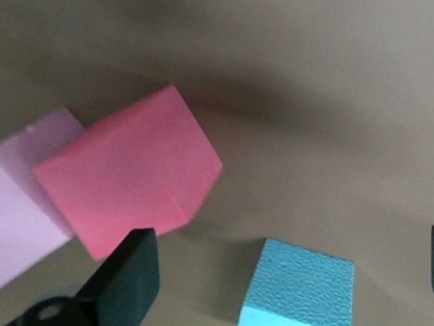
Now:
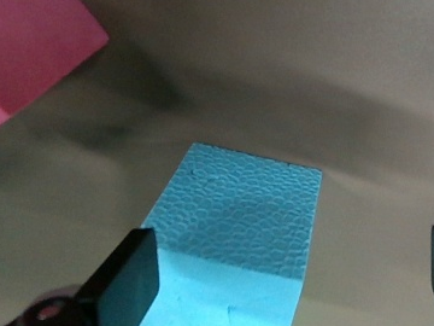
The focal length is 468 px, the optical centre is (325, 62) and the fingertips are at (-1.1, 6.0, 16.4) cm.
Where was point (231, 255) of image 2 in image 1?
[304, 317]
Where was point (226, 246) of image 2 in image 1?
[300, 311]
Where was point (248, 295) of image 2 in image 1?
out of view
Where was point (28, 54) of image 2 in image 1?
[191, 178]
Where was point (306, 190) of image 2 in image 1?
[345, 276]
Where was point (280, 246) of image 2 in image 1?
[333, 313]
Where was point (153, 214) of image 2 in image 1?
[250, 289]
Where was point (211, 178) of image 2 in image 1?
[283, 264]
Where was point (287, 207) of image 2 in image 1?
[334, 287]
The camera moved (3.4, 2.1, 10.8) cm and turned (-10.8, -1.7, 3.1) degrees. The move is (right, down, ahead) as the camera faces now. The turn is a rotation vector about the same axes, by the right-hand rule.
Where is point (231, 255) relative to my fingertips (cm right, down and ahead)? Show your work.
Match in image 1: (304, 317)
Lens distortion: small
Corrected for the turn = (304, 317) rotated by (10.8, 1.7, -3.1) degrees = (329, 212)
Disparity in x = 329 - 231 = 98 px
Pixels from centre = 329 - 325 = 4 px
Depth = (focal length * move right - pixels from centre * move ahead) / disparity = (468 * 3.4 - 4 * 10.8) / 98 = (1591.2 - 43.2) / 98 = 1548 / 98 = 15.8 cm
Right of the camera = (x - centre x) * depth / focal length = (231 - 325) * 15.8 / 468 = -3.2 cm
Down from the camera = (y - centre y) * depth / focal length = (255 - 62) * 15.8 / 468 = 6.5 cm
Offset = (right, down, depth) - fingertips = (-3.2, 6.5, 15.8) - (-1.1, 6.0, 16.4) = (-2.1, 0.5, -0.6) cm
If I closed now, would that point be between the fingertips? maybe
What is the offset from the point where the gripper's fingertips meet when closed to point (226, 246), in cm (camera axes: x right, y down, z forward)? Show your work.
Match in image 1: (300, 311)
Lens distortion: small
Corrected for the turn = (300, 311) rotated by (10.8, 1.7, -3.1) degrees = (326, 207)
Disparity in x = 326 - 226 = 100 px
Pixels from centre = 326 - 325 = 1 px
Depth = (focal length * move right - pixels from centre * move ahead) / disparity = (468 * 3.4 - 1 * 10.8) / 100 = (1591.2 - 10.8) / 100 = 1580.4 / 100 = 15.8 cm
Right of the camera = (x - centre x) * depth / focal length = (226 - 325) * 15.8 / 468 = -3.3 cm
Down from the camera = (y - centre y) * depth / focal length = (246 - 62) * 15.8 / 468 = 6.2 cm
Offset = (right, down, depth) - fingertips = (-3.3, 6.2, 15.8) - (-1.1, 6.0, 16.4) = (-2.2, 0.2, -0.6) cm
If I closed now, would that point be between the fingertips? maybe
